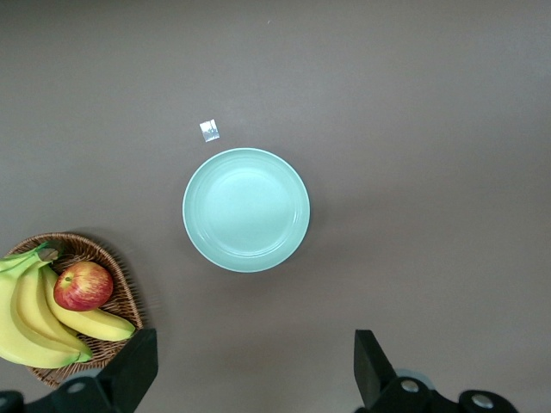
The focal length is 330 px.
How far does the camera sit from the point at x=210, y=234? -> Roughly 54.3 cm
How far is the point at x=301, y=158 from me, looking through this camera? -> Roughly 53.6 cm
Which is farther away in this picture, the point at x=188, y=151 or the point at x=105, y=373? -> The point at x=188, y=151
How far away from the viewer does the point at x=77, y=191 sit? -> Roughly 53.3 cm
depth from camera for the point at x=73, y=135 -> Roughly 51.9 cm
